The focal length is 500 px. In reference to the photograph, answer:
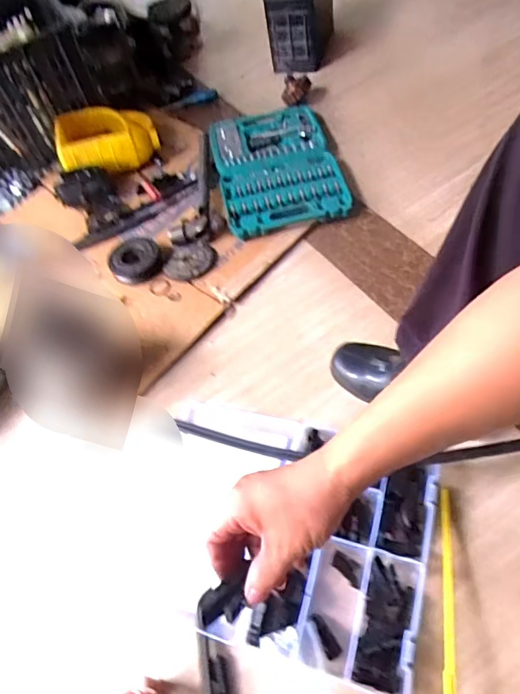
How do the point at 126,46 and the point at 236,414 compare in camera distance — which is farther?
the point at 126,46

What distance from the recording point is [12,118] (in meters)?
1.18

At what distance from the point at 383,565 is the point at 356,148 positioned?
88.8 cm

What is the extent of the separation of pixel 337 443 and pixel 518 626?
17.45 inches

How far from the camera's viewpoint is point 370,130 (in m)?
1.18

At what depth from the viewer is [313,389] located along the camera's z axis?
838 mm

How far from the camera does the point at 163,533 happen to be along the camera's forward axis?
734 mm

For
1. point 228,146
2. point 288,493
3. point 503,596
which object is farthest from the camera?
point 228,146

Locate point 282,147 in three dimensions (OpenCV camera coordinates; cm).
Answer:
(5.1, -44.4, 112.1)

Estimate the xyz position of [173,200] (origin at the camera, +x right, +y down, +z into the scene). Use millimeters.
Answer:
(-190, -321, 1108)

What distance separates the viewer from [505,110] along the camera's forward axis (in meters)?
1.22

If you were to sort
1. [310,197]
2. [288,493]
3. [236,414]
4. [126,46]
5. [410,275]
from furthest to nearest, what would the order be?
[126,46] > [310,197] > [410,275] > [236,414] > [288,493]

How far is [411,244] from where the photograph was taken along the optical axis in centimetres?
96.5

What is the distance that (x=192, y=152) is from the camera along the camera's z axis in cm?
113.4

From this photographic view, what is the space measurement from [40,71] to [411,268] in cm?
92.3

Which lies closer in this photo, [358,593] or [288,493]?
[288,493]

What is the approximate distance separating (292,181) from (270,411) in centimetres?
51.2

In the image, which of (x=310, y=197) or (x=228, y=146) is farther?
(x=228, y=146)

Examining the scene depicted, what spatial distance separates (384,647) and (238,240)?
0.74 metres

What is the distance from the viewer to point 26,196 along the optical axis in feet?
4.00

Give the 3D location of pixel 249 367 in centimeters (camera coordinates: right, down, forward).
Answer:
(-1.8, 3.6, 87.5)

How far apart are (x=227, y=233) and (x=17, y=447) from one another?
0.56 metres

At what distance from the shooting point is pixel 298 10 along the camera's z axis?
46.93 inches
